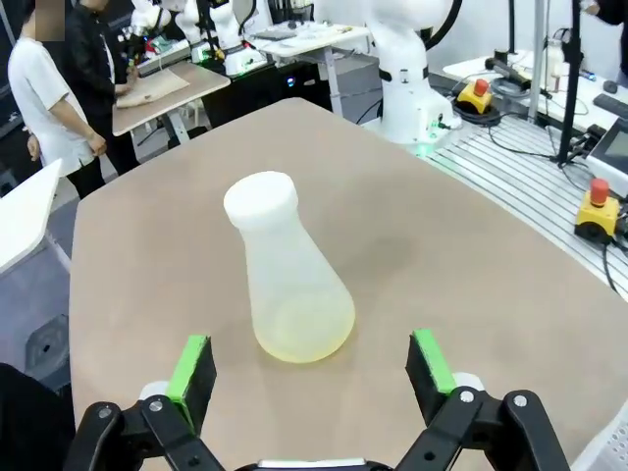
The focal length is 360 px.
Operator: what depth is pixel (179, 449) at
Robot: Around 7.8 centimetres
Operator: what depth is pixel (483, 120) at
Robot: Around 83.6 centimetres
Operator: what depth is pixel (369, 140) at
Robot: Around 60.7 centimetres
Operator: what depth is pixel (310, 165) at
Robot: Around 58.4 centimetres
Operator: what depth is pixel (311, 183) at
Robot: Around 54.2 centimetres
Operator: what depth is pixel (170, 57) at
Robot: Around 311.8 centimetres
